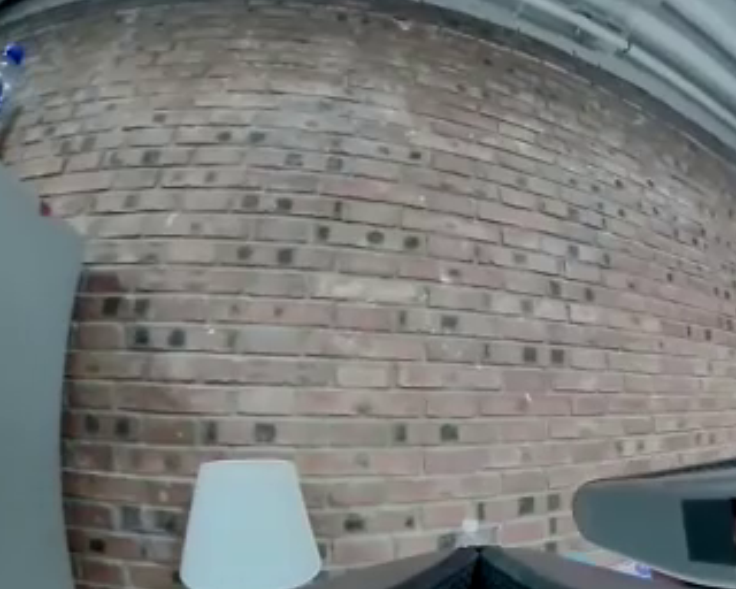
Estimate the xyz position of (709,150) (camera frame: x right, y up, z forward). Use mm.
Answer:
(1490, 789, 1119)

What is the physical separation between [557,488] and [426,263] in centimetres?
60.7

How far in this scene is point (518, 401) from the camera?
27.15 inches

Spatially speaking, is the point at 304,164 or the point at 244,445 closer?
the point at 244,445

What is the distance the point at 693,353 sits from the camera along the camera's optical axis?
77.0cm

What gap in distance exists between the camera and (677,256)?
2.878 ft

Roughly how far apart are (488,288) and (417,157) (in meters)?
0.372

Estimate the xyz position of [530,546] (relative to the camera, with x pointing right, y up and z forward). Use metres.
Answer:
(0.336, -0.558, 0.580)

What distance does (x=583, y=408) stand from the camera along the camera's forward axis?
2.271ft

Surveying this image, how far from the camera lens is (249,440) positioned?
0.636 m

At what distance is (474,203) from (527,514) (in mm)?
755

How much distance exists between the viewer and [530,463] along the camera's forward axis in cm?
64.4

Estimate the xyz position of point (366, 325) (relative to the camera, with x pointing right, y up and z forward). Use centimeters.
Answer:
(-0.4, -6.2, 72.1)

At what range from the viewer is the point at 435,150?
878mm

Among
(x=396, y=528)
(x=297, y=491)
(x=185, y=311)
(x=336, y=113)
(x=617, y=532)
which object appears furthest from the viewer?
(x=336, y=113)

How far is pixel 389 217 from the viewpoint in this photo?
0.804 m

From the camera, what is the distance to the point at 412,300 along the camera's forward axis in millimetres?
745

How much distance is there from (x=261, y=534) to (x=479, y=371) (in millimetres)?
518

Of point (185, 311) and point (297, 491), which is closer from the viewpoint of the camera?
point (297, 491)

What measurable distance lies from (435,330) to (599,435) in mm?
495

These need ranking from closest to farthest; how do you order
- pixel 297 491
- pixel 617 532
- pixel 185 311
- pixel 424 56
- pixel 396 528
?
pixel 617 532 → pixel 297 491 → pixel 396 528 → pixel 185 311 → pixel 424 56

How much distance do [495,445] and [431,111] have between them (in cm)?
86.8

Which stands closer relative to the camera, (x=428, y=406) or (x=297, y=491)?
(x=297, y=491)
